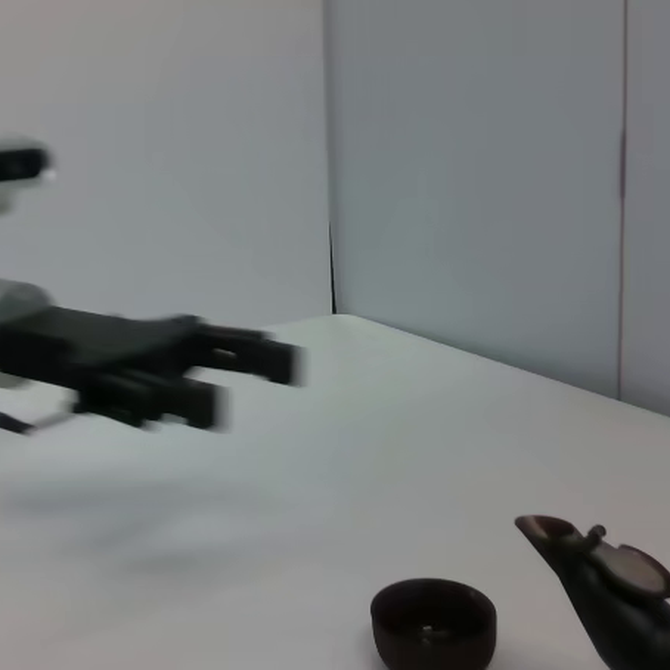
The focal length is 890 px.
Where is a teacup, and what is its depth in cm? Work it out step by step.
Location: (433, 620)
Edges: (372, 624), (496, 624)
Apparent size = 496 - 372 = 124 px
Real size ≈ 5.0 cm
Depth = focal length * real size / apparent size = 890 * 5.0 / 124 = 35.9 cm
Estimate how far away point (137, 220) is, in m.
0.912
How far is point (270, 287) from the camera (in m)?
0.994
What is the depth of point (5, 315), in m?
0.487
